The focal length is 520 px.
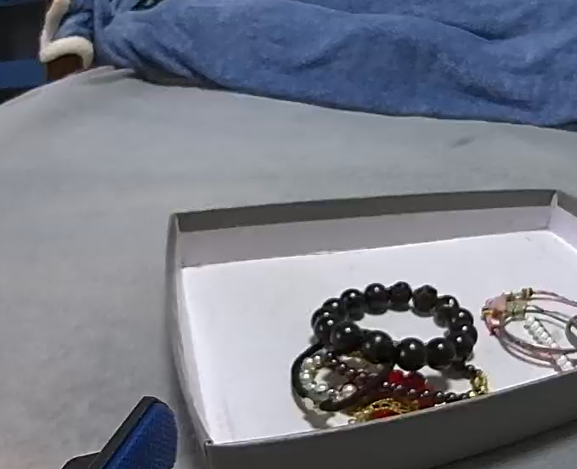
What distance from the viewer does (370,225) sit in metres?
0.347

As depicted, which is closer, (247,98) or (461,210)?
(461,210)

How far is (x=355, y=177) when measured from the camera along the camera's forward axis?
1.670ft

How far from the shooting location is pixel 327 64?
94.5cm

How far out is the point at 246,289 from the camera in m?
0.303

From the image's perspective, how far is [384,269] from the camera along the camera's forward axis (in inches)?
12.83

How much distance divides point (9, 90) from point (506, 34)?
1608mm

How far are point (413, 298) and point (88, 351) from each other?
0.577 feet

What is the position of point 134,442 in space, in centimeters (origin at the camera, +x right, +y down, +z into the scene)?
(-3.2, 4.0, 9.5)

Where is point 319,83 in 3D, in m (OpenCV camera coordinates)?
(0.051, -0.280, 0.945)

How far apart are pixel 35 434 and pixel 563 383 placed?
0.216 meters

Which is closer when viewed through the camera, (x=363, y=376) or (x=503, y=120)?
(x=363, y=376)

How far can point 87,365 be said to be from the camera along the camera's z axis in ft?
0.774

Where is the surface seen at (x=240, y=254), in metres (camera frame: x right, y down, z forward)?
(-0.030, 0.012, 0.330)

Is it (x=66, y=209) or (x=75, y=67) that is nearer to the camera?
(x=66, y=209)

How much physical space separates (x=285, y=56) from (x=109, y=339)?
804 millimetres

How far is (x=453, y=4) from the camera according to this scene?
102.7 cm

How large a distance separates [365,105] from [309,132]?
31.3 cm

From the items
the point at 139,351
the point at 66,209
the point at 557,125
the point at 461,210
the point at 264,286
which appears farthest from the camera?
the point at 557,125

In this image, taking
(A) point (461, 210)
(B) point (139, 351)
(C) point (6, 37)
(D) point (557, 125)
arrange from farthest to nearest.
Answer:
1. (C) point (6, 37)
2. (D) point (557, 125)
3. (A) point (461, 210)
4. (B) point (139, 351)

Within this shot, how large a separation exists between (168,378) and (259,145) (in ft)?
1.335

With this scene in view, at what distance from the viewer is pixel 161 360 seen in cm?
24.3

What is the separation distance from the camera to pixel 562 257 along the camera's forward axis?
0.342 metres
